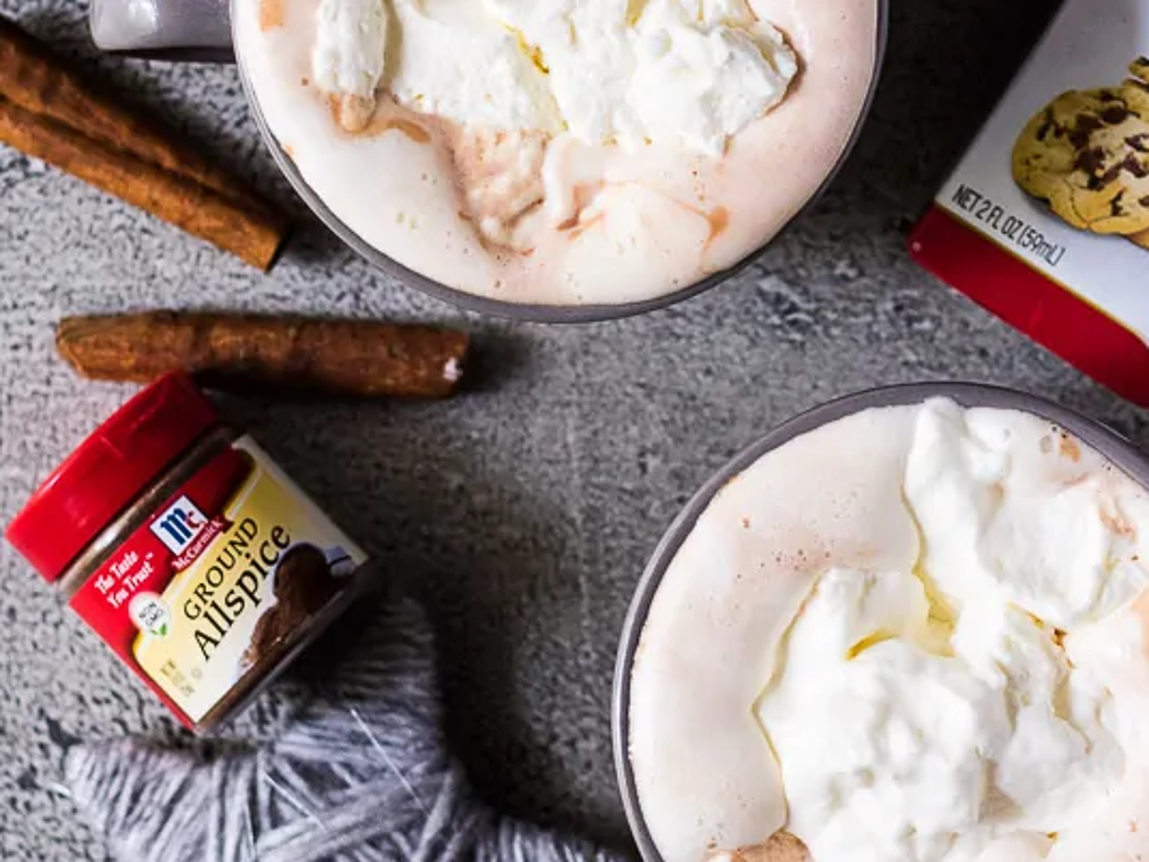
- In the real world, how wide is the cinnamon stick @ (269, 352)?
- 13 millimetres
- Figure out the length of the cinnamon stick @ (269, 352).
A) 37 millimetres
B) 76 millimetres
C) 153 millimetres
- B) 76 millimetres
